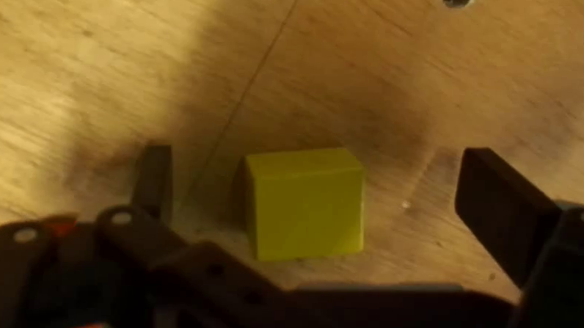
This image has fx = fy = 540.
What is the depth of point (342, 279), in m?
0.170
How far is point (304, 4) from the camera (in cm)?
14.2
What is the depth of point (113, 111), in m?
0.146
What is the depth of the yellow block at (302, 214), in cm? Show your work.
Physical size ≈ 3.0 cm
Endpoints: (297, 150), (306, 258)
Size in the image = sqrt((306 - 297)^2 + (258 - 150)^2) = 108 px
Distance = focal length * physical size / size in the image = 540 * 3.0 / 108 = 15.0 cm
